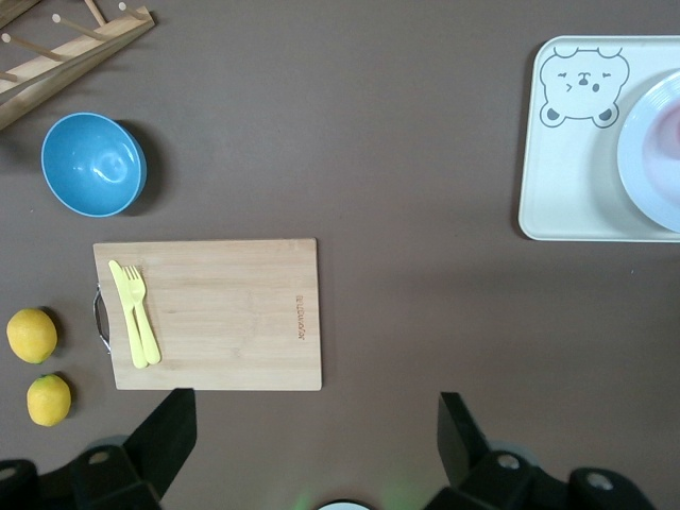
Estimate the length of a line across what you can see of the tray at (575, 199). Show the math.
True size ≈ 27.0 cm
Edge pixels: (599, 36), (599, 240)
Size in pixels = 240 - 36 = 204 px
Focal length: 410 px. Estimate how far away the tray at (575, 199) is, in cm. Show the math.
Depth = focal length * true size / size in pixels = 410 * 27.0 / 204 = 54.3 cm
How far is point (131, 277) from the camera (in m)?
0.61
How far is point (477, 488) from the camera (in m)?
0.09
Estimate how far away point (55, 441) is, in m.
0.69
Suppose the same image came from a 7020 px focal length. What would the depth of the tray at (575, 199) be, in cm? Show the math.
Depth = focal length * true size / size in pixels = 7020 * 27.0 / 204 = 929.1 cm
